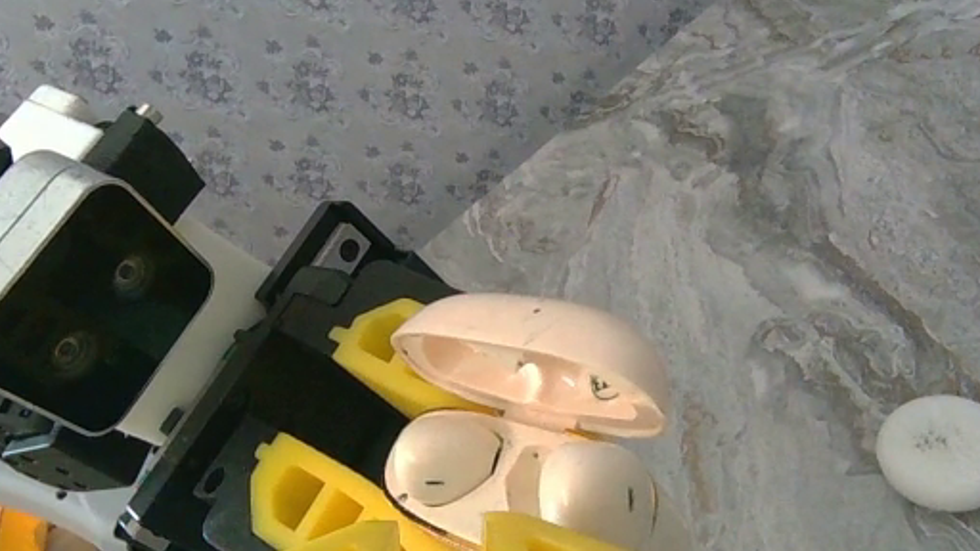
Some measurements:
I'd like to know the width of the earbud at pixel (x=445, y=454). around 0.018 m
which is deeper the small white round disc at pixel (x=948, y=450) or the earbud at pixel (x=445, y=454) the small white round disc
